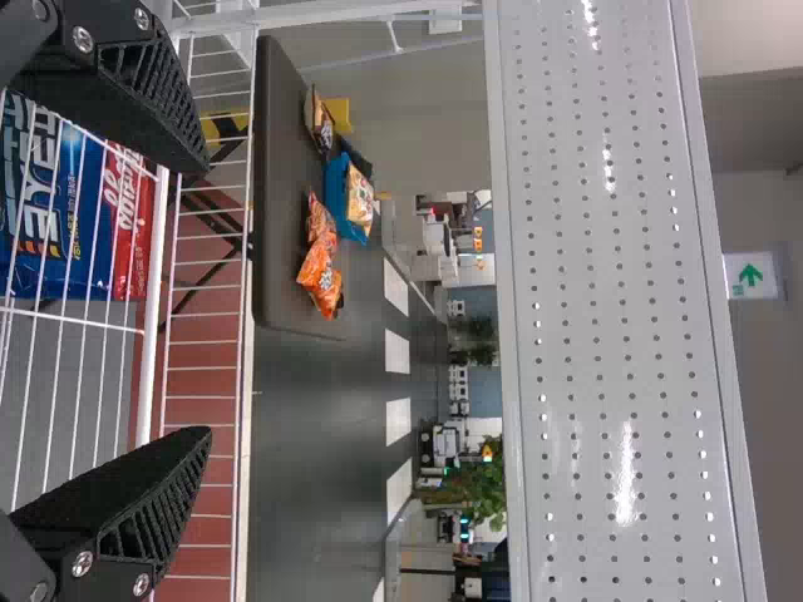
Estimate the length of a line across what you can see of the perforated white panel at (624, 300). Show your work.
Physical span ≈ 19.1 cm
Opposite edges: (498, 308), (725, 295)
Span in pixels = sqrt((725 - 498)^2 + (308 - 295)^2) = 227 px
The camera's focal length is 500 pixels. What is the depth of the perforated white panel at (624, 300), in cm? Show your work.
Depth = focal length * physical span / span in pixels = 500 * 19.1 / 227 = 42.1 cm
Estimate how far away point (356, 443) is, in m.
4.651
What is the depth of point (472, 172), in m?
2.208
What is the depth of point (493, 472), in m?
7.757
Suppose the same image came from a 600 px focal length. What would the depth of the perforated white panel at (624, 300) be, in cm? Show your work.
Depth = focal length * physical span / span in pixels = 600 * 19.1 / 227 = 50.5 cm
